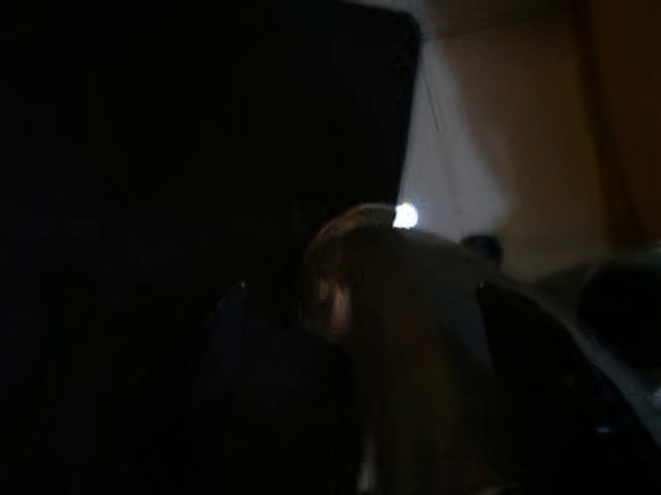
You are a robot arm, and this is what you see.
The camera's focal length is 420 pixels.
Query: What distance separates point (461, 101) from the camera?
Result: roughly 63.6 cm
Query: What distance separates point (494, 378) from the camera?
Result: roughly 9.4 cm
Query: What distance separates point (617, 393) from the camera?
Result: roughly 6.7 cm
Query: What distance separates point (650, 460) from the camera?
Result: roughly 6.0 cm
Query: What distance separates point (445, 132) from the camera?
Result: roughly 63.1 cm
Query: What distance separates point (483, 191) from the camera?
Result: roughly 64.0 cm
